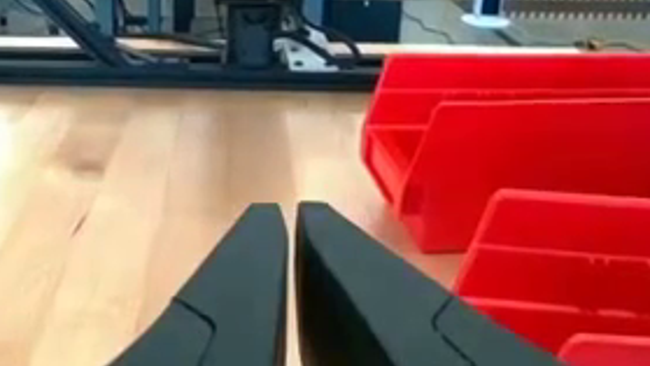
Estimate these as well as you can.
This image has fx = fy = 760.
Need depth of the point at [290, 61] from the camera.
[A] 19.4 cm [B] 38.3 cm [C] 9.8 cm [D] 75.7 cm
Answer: D
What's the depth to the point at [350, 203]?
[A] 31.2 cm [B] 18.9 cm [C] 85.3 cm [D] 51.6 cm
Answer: D
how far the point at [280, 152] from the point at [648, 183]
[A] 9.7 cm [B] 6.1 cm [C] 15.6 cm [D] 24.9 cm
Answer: D
